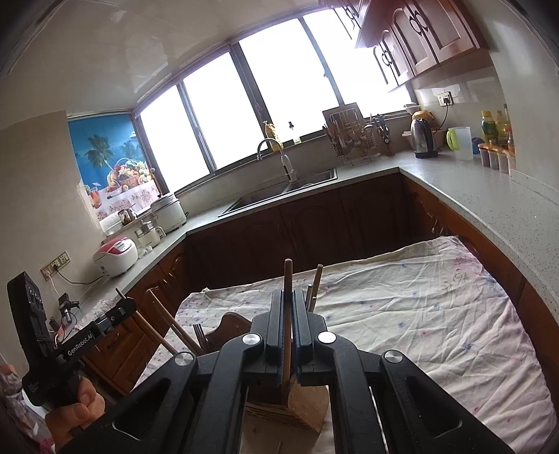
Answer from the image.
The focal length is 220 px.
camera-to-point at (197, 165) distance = 7 ft
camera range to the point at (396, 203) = 4 ft
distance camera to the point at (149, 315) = 3 ft
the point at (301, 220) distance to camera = 4 ft
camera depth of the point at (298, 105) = 5 ft
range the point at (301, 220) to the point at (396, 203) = 2 ft
